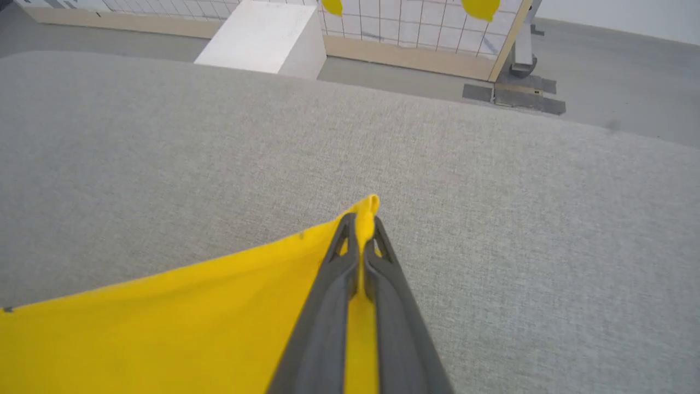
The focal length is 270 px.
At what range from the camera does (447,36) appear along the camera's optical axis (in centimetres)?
62.3

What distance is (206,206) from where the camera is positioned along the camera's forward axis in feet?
0.660

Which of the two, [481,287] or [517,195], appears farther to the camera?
[517,195]

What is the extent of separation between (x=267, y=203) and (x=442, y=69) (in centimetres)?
67.3

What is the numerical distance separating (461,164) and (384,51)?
24.39 inches

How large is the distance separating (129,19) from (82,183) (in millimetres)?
1038

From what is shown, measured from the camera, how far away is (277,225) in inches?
7.48

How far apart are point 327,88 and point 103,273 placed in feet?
0.761

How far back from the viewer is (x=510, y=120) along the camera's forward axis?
0.229 meters

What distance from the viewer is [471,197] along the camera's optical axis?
0.192 meters

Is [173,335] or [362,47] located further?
[362,47]

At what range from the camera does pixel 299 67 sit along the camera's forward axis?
0.663 m

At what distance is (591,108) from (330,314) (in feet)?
2.819

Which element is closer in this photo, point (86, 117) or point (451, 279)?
point (451, 279)

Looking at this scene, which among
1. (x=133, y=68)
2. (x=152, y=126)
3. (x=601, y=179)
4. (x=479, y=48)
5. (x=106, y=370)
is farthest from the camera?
(x=479, y=48)

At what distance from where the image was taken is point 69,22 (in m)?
0.989

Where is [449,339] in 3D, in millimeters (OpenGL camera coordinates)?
(56, -80, -152)

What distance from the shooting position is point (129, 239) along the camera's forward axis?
0.194 metres

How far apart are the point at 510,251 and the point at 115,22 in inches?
53.69

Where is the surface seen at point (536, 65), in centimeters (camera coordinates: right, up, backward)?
(48.9, 34.6, -69.9)

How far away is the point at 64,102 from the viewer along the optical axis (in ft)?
0.911

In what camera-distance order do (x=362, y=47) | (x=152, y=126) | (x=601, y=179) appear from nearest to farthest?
(x=601, y=179)
(x=152, y=126)
(x=362, y=47)

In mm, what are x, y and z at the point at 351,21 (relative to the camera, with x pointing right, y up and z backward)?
(3, 435, -662)
